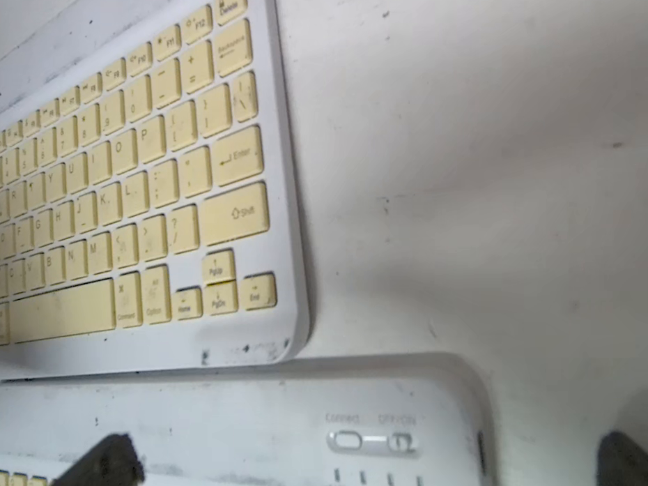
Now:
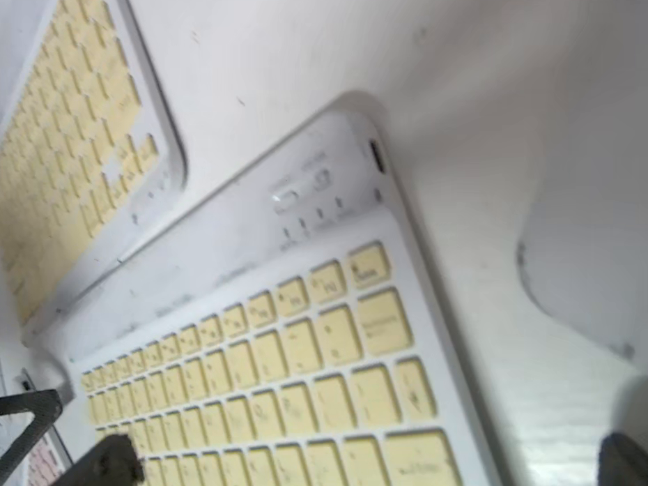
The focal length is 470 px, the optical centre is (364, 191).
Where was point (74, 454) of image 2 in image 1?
out of view
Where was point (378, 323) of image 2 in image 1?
out of view
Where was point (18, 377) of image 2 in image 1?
out of view
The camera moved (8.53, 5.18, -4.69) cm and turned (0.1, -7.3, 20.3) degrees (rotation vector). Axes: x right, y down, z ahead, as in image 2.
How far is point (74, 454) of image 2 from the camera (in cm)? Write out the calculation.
In image 1: out of view, so can't triangulate
Estimated depth ≈ 30.8 cm
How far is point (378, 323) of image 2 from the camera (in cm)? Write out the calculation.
In image 1: out of view, so can't triangulate
Estimated depth ≈ 13.7 cm
